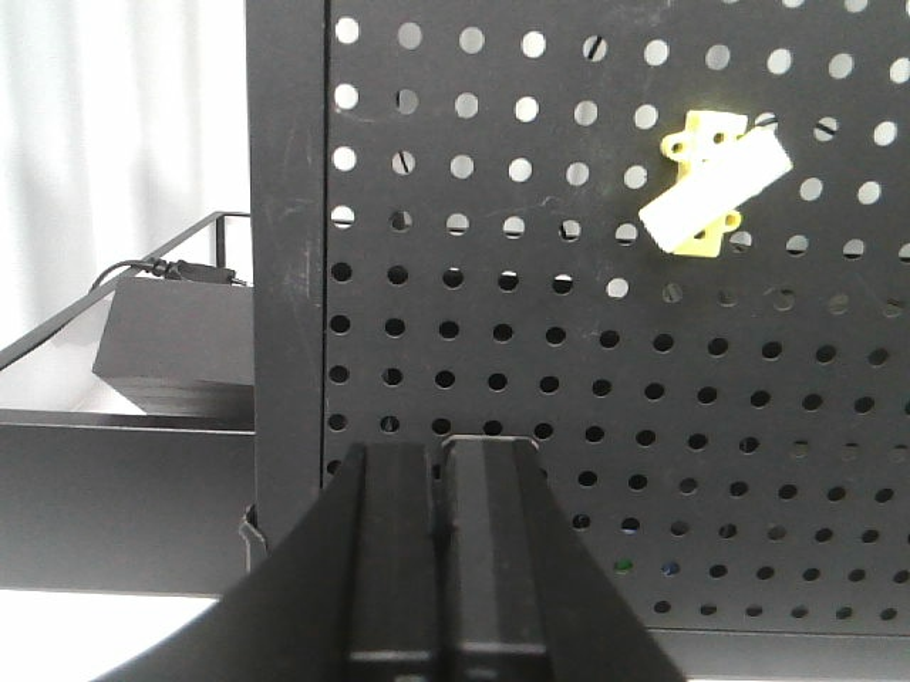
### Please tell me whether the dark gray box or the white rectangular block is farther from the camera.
The dark gray box

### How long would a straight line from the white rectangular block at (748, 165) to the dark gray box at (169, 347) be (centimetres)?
19.8 centimetres

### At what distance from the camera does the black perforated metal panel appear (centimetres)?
21.3 centimetres

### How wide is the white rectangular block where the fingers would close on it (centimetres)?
1.3 centimetres

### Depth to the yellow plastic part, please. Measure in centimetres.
17.7 centimetres

